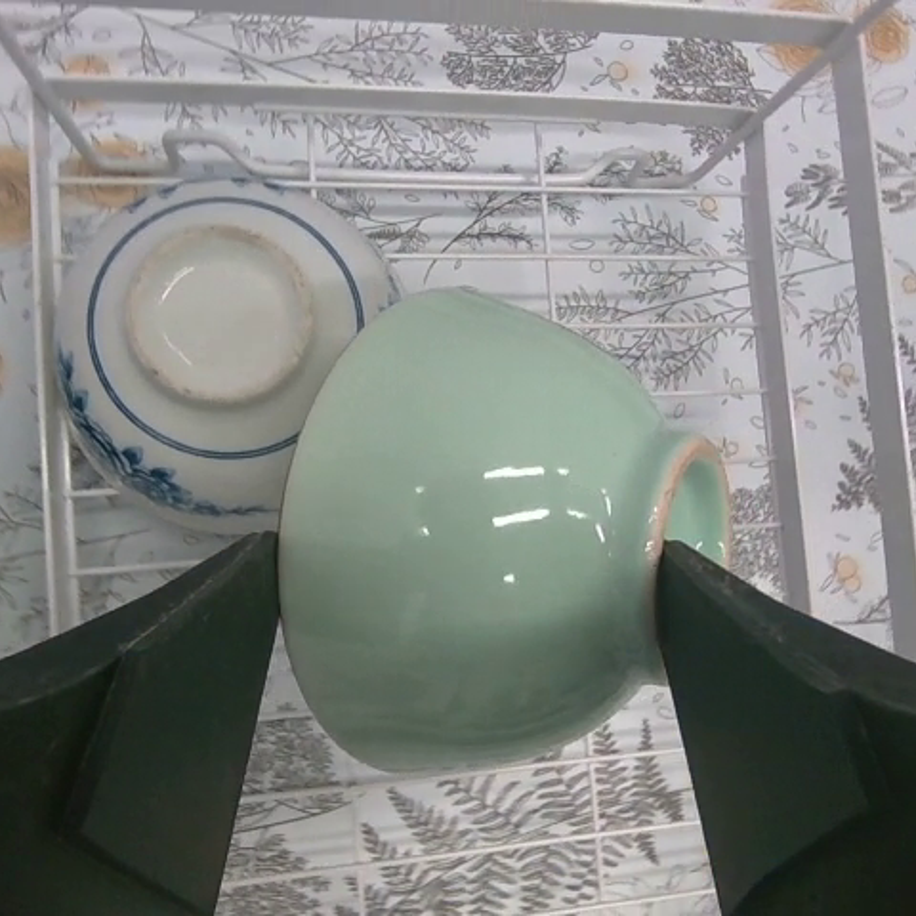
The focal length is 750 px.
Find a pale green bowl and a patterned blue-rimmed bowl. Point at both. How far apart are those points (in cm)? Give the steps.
Pale green bowl: at (491, 485), depth ≈ 13.6 cm
Patterned blue-rimmed bowl: at (214, 300), depth ≈ 19.8 cm
Offset in the image plane ≈ 8.6 cm
Depth offset = 19.8 - 13.6 = 6.2 cm
Distance = √(offset in the image plane² + depth offset²) = √(8.6² + 6.2²) = 10.6 cm
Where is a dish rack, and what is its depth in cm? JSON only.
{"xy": [617, 172], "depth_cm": 33.0}
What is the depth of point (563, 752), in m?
0.31
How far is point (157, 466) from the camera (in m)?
0.21
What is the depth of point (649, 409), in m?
0.16
